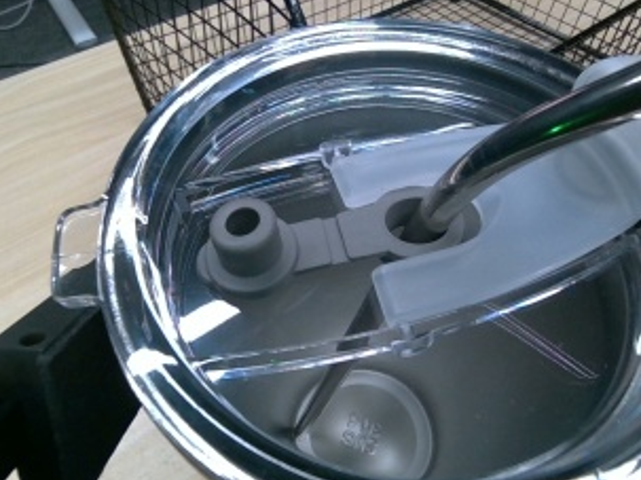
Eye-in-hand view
The camera sees the spot at 102,168 at a depth of 30 cm.
As far as I can tell, the spot at 130,320 is 7 cm from the camera.
Of the spot at 5,115 and the spot at 77,358, the camera is farther from the spot at 5,115.
The z-distance from the camera to the spot at 108,390 is 8 cm.
For the spot at 64,34 versus the spot at 149,466, closer to the camera is the spot at 149,466.
